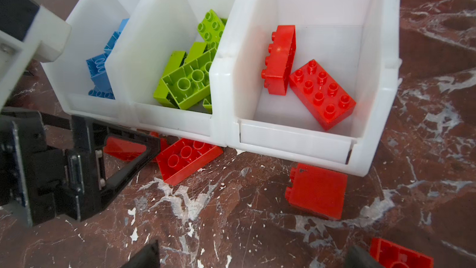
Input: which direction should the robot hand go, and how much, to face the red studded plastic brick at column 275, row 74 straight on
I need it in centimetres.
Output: Right by 2.9 cm / up by 5.0 cm.
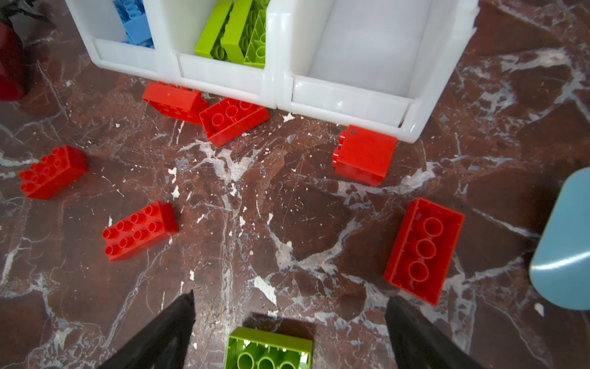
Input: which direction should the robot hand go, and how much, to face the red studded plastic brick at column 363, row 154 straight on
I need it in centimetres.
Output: Right by 6.2 cm / up by 3.5 cm.
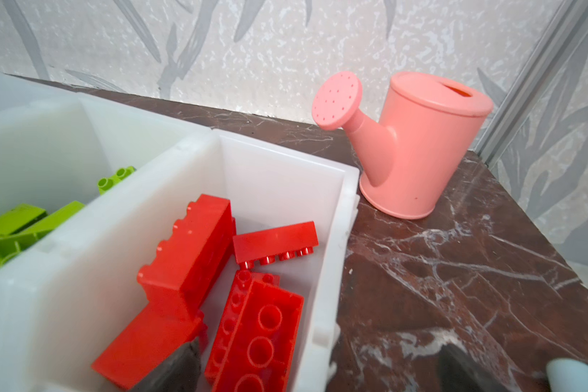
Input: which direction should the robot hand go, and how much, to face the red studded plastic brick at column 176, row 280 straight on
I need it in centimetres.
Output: Left by 6.4 cm / up by 1.0 cm.
